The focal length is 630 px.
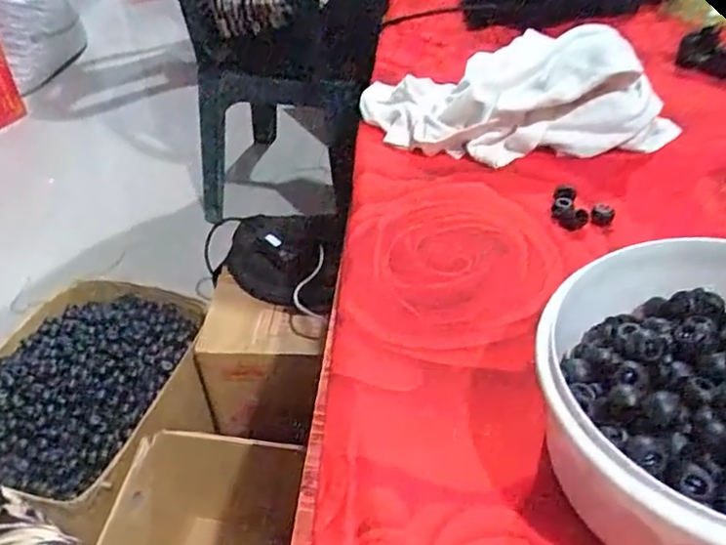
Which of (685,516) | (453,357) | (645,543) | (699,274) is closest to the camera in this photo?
(685,516)

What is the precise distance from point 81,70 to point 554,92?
66.97 inches

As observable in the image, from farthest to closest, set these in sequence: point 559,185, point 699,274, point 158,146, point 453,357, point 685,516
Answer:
point 158,146
point 559,185
point 453,357
point 699,274
point 685,516

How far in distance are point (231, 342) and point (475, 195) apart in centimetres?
40.7

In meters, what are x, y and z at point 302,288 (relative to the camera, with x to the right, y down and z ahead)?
(-0.076, 0.020, 0.801)

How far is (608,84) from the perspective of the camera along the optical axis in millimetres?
484

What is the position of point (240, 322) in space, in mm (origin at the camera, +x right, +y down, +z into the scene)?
(-155, 63, 800)

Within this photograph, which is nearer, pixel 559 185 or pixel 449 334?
pixel 449 334

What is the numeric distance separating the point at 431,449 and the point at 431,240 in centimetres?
16.3

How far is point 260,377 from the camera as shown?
30.97 inches

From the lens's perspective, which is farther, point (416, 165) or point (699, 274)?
point (416, 165)

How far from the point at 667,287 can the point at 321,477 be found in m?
0.20

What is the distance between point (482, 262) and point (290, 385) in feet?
1.44

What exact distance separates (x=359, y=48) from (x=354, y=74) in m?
0.05

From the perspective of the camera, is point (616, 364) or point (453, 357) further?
point (453, 357)

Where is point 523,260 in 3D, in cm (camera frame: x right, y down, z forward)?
(10.6, -0.8, 41.9)

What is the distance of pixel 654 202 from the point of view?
1.550ft

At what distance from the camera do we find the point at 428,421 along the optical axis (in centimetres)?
32.8

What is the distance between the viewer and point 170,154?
158.8cm

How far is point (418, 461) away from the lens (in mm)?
311

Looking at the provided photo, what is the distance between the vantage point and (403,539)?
0.913 ft

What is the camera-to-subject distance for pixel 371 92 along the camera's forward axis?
569 millimetres

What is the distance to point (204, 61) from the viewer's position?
111.6 cm
